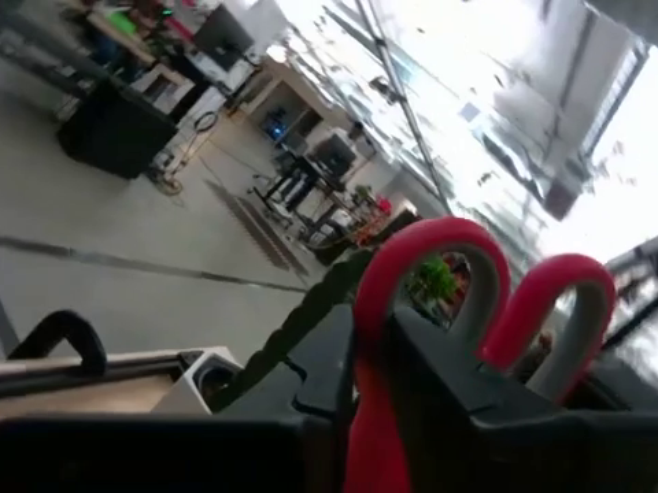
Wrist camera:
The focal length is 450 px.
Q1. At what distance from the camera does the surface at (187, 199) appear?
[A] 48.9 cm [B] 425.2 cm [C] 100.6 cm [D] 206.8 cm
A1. B

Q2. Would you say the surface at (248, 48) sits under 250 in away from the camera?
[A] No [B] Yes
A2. B

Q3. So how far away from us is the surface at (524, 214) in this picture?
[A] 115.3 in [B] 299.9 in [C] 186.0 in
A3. C

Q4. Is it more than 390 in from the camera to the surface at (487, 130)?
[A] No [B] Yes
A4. A

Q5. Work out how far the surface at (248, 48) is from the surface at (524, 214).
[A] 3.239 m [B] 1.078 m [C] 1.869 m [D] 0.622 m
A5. A

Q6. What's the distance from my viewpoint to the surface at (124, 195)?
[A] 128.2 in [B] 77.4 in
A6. A

